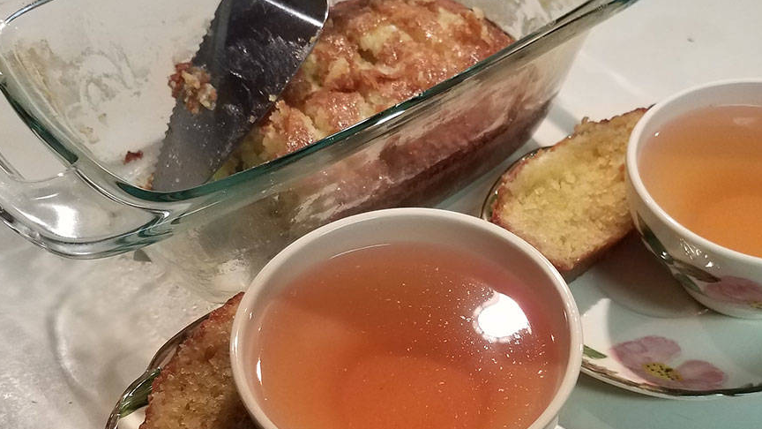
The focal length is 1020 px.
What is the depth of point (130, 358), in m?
0.36
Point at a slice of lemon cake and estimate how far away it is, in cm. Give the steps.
Pixel: (571, 194)
Endpoints: (537, 248), (631, 110)
Size in pixels = sqrt((631 - 537)**2 + (248 - 110)**2) = 167 px
True size ~ 6.4 cm
Distance from the camera = focal length * true size / size in pixels = 1020 * 6.4 / 167 = 39.1 cm
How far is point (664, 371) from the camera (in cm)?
35.1
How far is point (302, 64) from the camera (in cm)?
39.3
